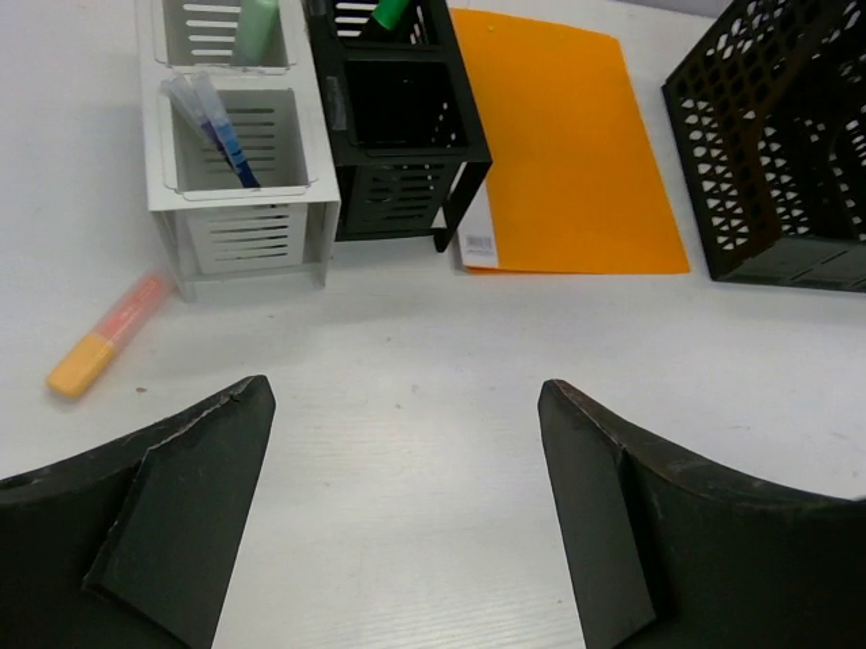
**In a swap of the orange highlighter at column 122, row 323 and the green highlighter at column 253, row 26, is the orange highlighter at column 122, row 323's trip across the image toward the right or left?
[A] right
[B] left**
[A]

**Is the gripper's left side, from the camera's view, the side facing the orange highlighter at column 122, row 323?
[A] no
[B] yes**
[B]

